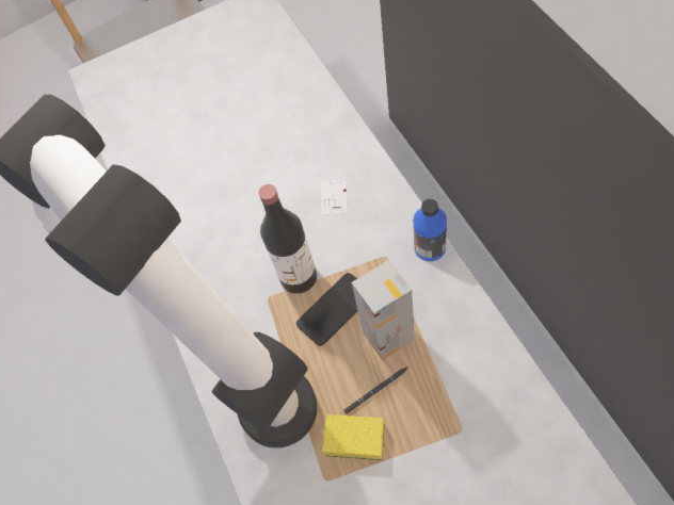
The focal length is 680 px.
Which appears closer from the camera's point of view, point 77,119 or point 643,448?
point 77,119

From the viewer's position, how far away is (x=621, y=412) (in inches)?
71.94

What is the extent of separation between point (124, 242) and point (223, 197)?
722 mm

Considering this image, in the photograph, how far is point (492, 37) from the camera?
153.2cm

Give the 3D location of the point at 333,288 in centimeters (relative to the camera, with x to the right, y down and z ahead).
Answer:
(-0.7, 7.0, 132.9)

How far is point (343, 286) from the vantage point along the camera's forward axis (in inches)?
52.30

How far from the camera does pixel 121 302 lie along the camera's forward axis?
2.276 metres

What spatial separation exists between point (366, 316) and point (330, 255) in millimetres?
256

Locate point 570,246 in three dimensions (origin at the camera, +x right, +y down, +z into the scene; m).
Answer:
(0.563, -0.014, 1.654)

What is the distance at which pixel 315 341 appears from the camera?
4.193ft

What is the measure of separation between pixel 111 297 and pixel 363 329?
4.313 feet

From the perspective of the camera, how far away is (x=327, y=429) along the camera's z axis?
1169 mm

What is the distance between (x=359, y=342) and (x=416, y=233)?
23.0cm

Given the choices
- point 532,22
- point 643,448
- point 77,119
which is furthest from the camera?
point 643,448

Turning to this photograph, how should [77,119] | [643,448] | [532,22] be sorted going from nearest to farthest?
[77,119]
[532,22]
[643,448]

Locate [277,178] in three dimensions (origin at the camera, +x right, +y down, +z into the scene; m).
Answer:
(-0.130, -0.163, 1.489)

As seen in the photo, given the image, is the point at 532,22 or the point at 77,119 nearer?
the point at 77,119

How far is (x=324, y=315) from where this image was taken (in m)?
1.302

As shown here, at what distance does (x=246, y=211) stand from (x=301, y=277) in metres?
0.249

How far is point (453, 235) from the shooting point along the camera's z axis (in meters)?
2.248

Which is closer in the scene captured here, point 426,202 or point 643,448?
point 426,202

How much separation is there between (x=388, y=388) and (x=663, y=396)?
0.743 metres

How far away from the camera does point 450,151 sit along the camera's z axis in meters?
2.104
